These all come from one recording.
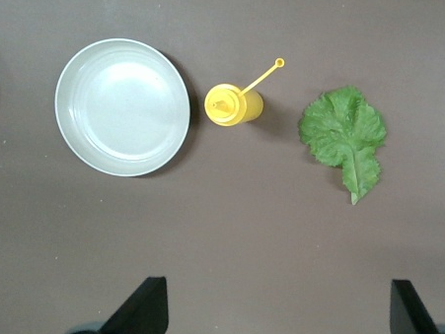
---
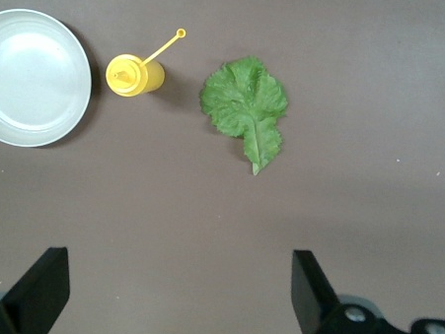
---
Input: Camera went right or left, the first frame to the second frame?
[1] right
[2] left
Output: [1] right
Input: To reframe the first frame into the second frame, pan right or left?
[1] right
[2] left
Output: [1] right
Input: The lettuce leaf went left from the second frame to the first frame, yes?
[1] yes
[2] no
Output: [2] no
